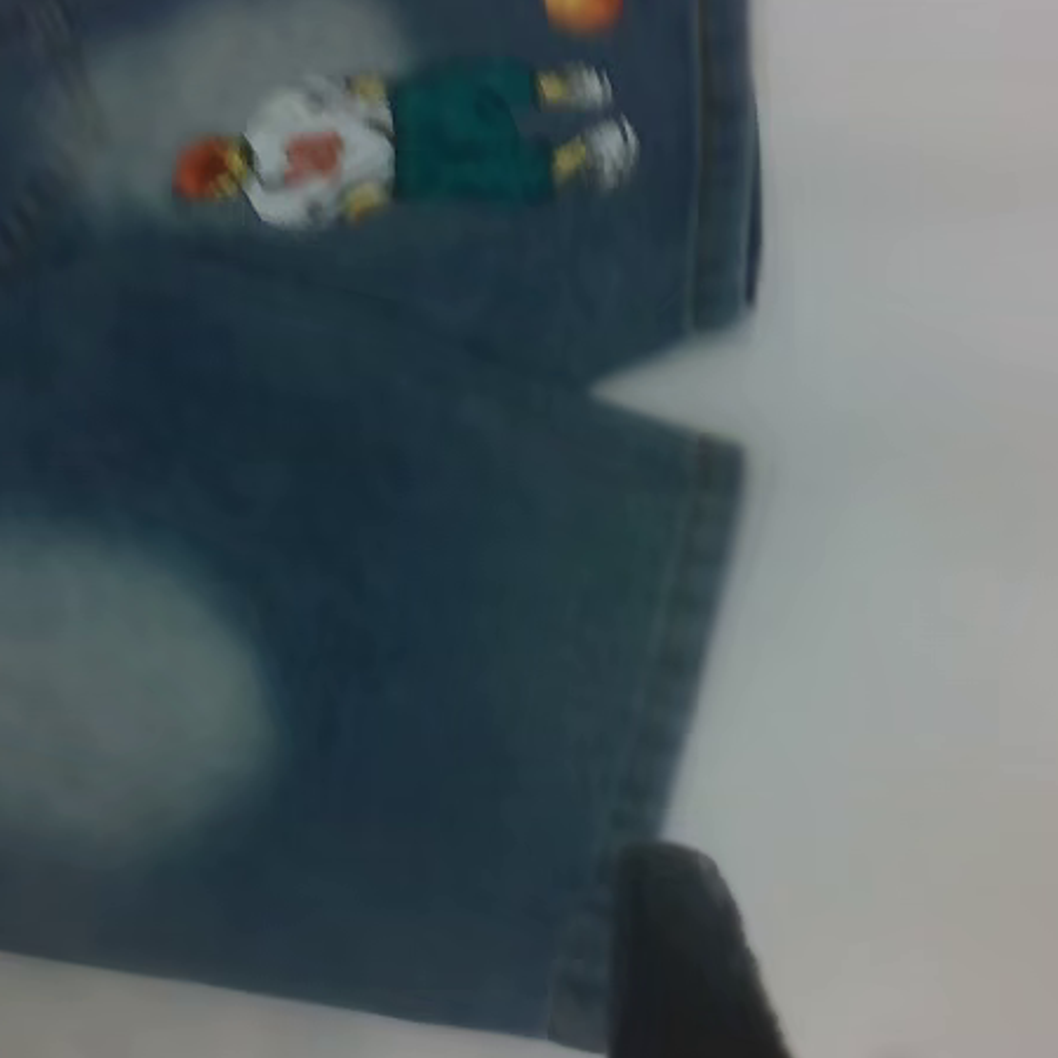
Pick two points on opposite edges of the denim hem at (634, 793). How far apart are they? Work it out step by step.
Actual span ≈ 18.1 cm
Edges: (569, 1044), (725, 445)
Span in pixels = sqrt((725 - 569)^2 + (1044 - 445)^2) = 619 px
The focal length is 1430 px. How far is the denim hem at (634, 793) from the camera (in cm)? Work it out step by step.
Depth = focal length * actual span / span in pixels = 1430 * 18.1 / 619 = 41.8 cm
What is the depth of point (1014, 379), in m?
0.427
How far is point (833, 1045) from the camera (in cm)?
37.4
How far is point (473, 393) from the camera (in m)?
0.464
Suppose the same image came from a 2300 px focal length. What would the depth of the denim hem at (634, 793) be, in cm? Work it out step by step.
Depth = focal length * actual span / span in pixels = 2300 * 18.1 / 619 = 67.3 cm
